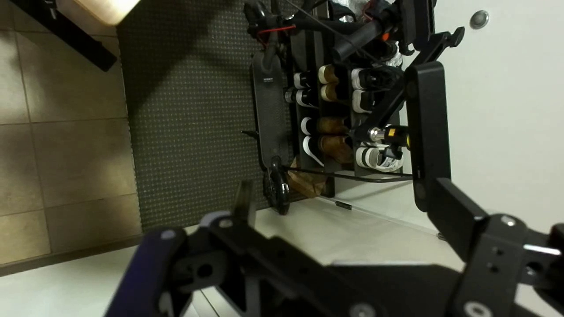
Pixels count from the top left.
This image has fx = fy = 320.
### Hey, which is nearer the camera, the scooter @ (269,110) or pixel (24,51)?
Pixel (24,51).

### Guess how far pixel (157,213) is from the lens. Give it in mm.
1594 millimeters.

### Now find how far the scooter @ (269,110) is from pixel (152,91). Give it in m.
0.603 meters.

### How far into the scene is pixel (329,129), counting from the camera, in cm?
149.7 centimeters.

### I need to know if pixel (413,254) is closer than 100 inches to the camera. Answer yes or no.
Yes.

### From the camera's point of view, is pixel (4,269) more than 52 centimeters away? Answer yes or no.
Yes.

